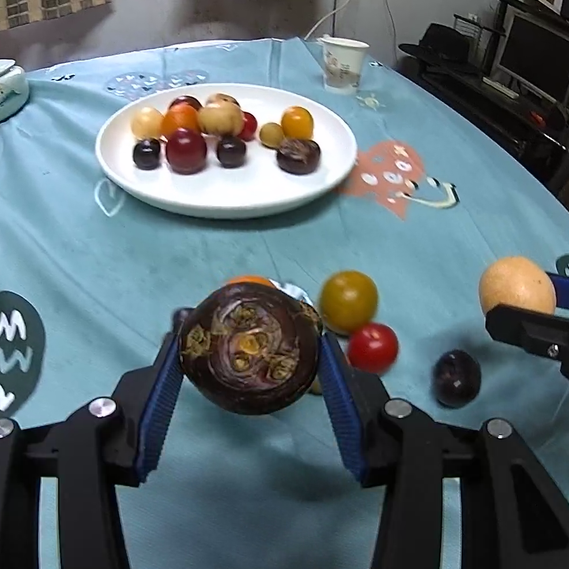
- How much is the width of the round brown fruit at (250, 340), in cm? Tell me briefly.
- 4.5 centimeters, roughly.
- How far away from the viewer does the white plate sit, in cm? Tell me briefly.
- 31.2 centimeters or so.
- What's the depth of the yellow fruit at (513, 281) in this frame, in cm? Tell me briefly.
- Roughly 13.3 centimeters.
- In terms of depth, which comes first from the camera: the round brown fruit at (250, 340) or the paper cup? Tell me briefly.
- Should be the round brown fruit.
